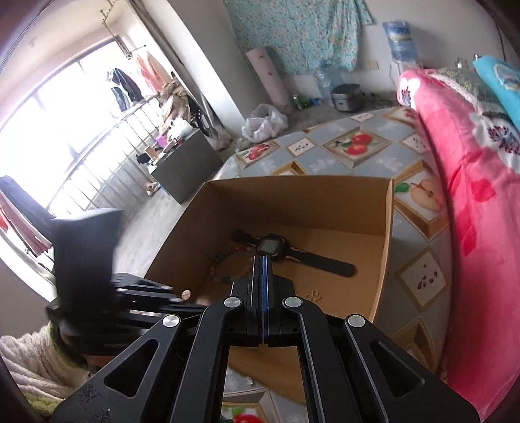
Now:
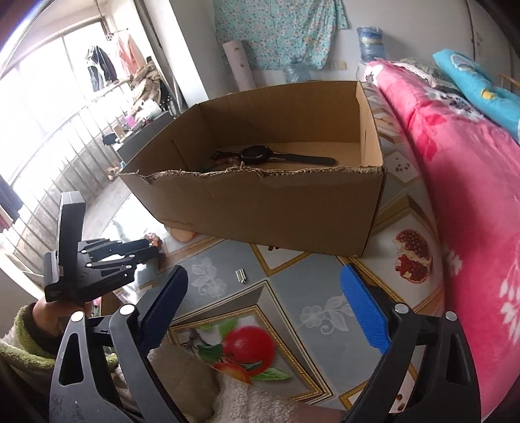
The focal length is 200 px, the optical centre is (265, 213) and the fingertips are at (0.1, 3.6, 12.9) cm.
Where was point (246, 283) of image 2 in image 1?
[253, 386]
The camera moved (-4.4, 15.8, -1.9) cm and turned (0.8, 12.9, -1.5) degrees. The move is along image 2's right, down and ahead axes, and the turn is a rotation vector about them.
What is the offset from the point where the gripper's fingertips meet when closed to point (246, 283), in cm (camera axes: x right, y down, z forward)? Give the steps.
Same point in image 1: (253, 386)
Lens distortion: too large to triangulate
Depth ≈ 19.7 cm
Right of the camera ≈ -2.0 cm
Down from the camera ≈ 7.2 cm
From the fingertips = (right, down, depth) - fingertips = (-2.0, 7.2, 19.7) - (0.1, 3.6, 12.9) = (-2.1, 3.6, 6.8) cm
Is that point where the fingertips would close? no
